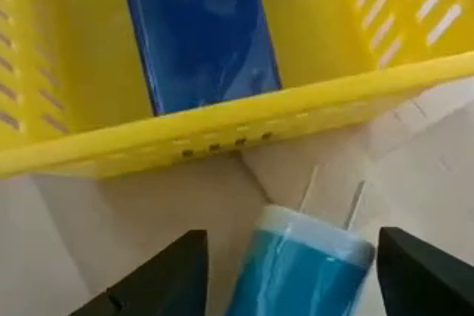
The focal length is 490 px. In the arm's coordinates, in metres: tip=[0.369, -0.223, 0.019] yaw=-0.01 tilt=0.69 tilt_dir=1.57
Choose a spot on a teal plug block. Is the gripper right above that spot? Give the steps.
Teal plug block: pixel (298, 300)
Spot straight below the gripper: (305, 254)
Offset right in the image ≈ -0.003 m
Offset up in the image ≈ -0.011 m
Image right, in the arm's axes = (cos(yaw), sin(yaw)) = (cos(-0.01), sin(-0.01)) = (1.000, -0.010)
Image up, in the arm's axes = (-sin(yaw), cos(yaw)) = (0.010, 1.000)
Move = offset right × image right + offset up × image up = -0.003 × (1.000, -0.010) + (-0.011) × (0.010, 1.000) = (-0.003, -0.011) m
Target = tip + move = (0.369, -0.223) + (-0.003, -0.011) = (0.366, -0.234) m
Distance to move = √((-0.003)² + (-0.011)²) = 0.011 m
Lined up (within 0.02 m)? 0.011 < 0.02, so yes
